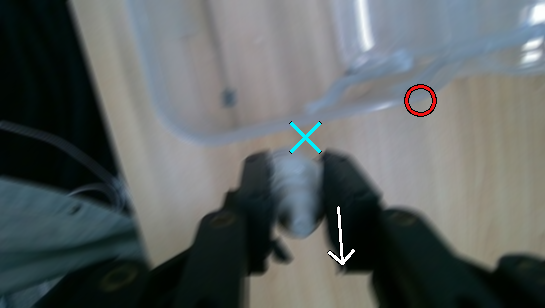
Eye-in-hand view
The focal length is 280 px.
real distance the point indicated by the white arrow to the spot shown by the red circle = 244mm
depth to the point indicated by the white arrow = 79mm
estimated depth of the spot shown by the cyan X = 271mm
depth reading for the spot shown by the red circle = 271mm
